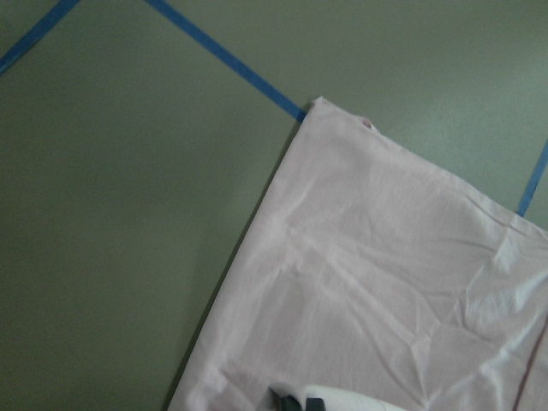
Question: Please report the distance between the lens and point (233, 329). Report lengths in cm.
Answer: 28.7

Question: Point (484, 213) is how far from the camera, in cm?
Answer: 35.2

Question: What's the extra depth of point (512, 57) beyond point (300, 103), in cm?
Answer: 6.0

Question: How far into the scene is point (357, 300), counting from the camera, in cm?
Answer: 31.2

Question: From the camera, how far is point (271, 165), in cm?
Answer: 31.2

